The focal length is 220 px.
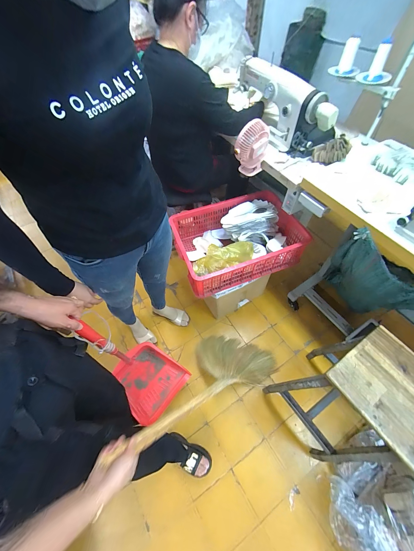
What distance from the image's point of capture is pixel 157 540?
863mm

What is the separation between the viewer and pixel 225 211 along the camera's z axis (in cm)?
121.0

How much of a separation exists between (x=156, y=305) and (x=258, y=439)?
834 mm

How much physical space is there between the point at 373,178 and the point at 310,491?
1.317 metres

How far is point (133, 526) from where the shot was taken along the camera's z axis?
2.900 feet

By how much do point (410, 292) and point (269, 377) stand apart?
0.738 meters

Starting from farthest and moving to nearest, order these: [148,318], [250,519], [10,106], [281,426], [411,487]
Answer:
1. [148,318]
2. [281,426]
3. [250,519]
4. [411,487]
5. [10,106]

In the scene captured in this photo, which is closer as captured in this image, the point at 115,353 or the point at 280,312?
the point at 115,353

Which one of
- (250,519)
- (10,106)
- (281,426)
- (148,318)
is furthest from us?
(148,318)

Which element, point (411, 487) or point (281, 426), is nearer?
point (411, 487)

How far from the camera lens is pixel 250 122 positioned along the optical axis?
83.0 centimetres

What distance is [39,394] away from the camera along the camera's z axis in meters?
0.351

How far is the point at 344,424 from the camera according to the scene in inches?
42.26

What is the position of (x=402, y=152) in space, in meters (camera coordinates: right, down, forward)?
(0.749, -0.473, 0.831)

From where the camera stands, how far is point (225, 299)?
136.1 cm

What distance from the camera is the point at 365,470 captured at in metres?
0.855

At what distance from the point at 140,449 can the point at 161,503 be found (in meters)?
0.708

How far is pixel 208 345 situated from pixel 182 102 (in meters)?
1.170

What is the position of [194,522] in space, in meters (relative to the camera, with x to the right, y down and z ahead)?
(-0.051, 1.013, 0.889)

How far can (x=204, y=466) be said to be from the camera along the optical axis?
2.999 ft

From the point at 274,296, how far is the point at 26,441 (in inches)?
52.48

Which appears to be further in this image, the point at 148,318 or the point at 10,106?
the point at 148,318

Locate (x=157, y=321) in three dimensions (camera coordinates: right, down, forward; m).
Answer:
(-0.308, 0.288, 1.350)
